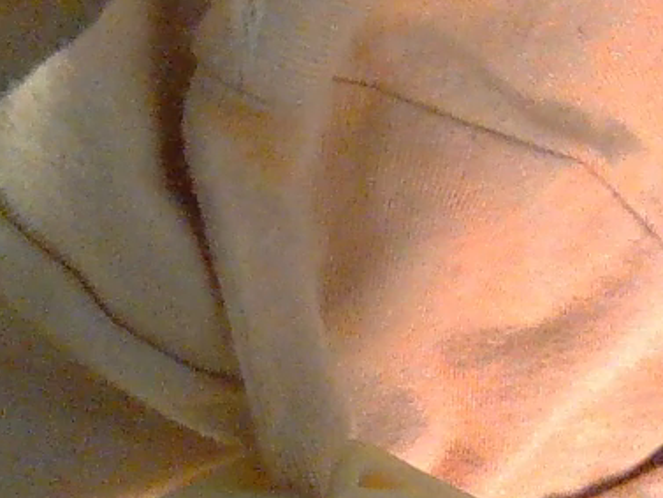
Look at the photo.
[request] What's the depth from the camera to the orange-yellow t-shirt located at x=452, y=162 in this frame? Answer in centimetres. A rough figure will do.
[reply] 8cm
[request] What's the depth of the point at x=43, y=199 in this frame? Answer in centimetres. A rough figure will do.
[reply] 7cm
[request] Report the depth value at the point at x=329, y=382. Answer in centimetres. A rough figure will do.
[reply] 8cm
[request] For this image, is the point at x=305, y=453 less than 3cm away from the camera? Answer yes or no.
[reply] no
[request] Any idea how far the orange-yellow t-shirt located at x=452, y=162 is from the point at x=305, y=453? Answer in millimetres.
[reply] 39mm
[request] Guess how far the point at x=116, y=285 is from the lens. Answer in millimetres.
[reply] 75mm
